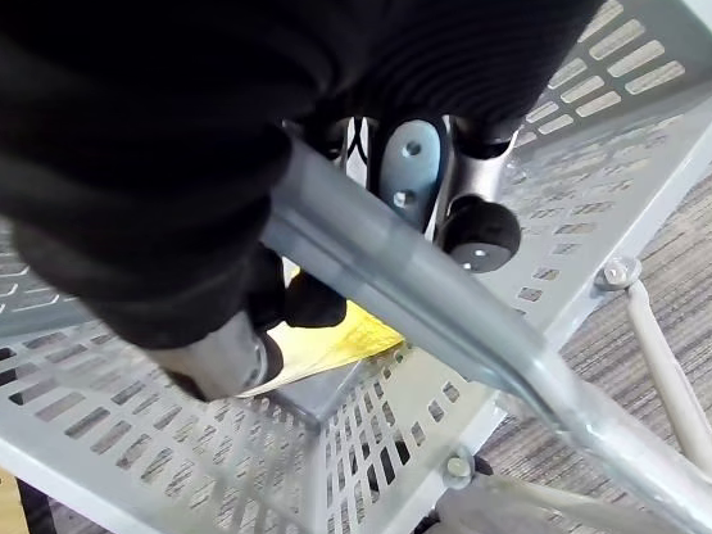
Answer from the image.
Input: How far away from the viewer does pixel x=423, y=265 sit?
(1) 257 mm
(2) 125 mm
(3) 179 mm
(4) 87 mm
Output: 4
Input: How far away from the viewer does pixel x=539, y=48 sit?
(1) 67 mm
(2) 103 mm
Output: 1
Input: How far away from the viewer does pixel x=618, y=217 sit?
(1) 726 mm
(2) 391 mm
(3) 210 mm
(4) 1350 mm
Output: 3
Input: How far away from the viewer does pixel x=506, y=256 sit?
(1) 223 mm
(2) 114 mm
Output: 2
Input: How far away from the viewer does pixel x=549, y=444 sit?
(1) 583 mm
(2) 155 mm
(3) 301 mm
Output: 1
Input: How far away from the viewer does pixel x=222, y=387 sit?
(1) 376 mm
(2) 92 mm
(3) 186 mm
(4) 761 mm
Output: 2
Input: Compute the depth of pixel x=67, y=455 in camera coordinates.
(1) 491 mm
(2) 178 mm
(3) 107 mm
(4) 295 mm
Output: 2
